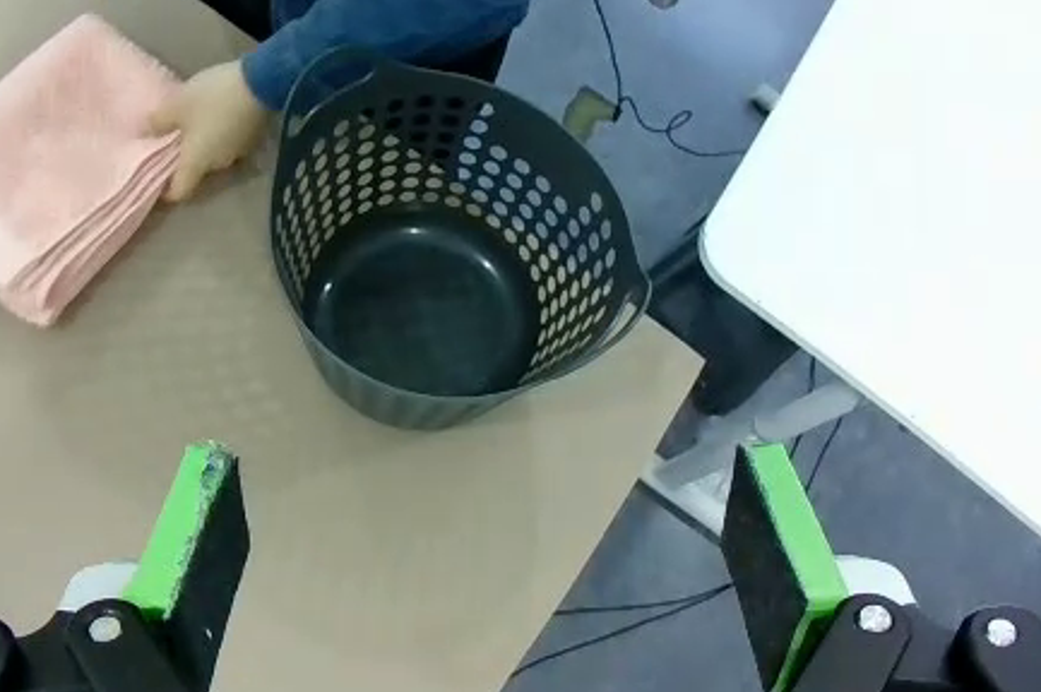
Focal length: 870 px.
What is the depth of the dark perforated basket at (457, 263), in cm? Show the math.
Real span ≈ 31.0 cm
Opposite edges: (359, 55), (518, 390)
Span in the image = √((518 - 359)² + (390 - 55)²) = 371 px
Depth = focal length · real span / span in the image = 870 · 31.0 / 371 = 72.7 cm
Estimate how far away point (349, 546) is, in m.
0.669
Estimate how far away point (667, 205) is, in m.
1.926
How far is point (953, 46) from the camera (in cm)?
106.0
